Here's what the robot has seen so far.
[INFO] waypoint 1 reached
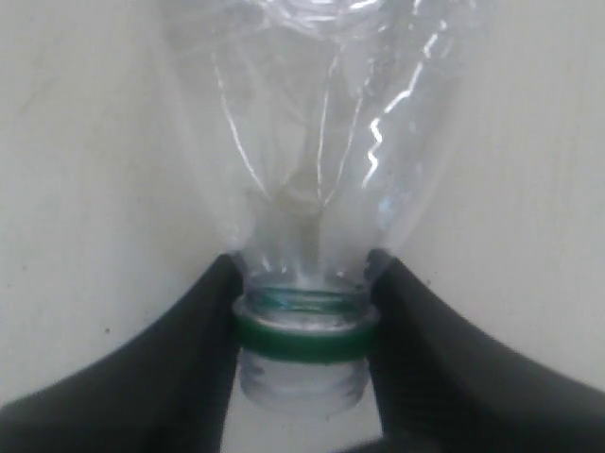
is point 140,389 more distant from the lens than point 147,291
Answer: no
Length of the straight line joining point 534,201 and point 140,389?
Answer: 0.114 m
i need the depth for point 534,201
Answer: 0.133 m
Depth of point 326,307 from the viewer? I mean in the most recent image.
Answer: 0.105 m
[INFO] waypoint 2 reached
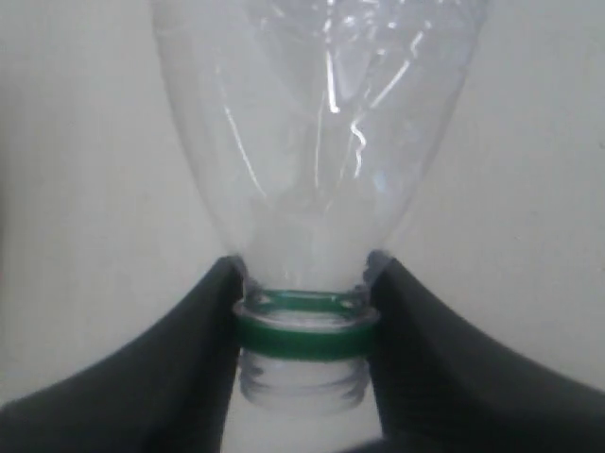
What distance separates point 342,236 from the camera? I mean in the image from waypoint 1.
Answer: 0.130 m
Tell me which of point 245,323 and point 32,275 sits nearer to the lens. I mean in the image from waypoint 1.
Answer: point 245,323
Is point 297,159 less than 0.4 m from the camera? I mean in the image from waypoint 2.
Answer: yes
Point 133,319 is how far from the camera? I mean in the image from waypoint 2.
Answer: 0.284 m
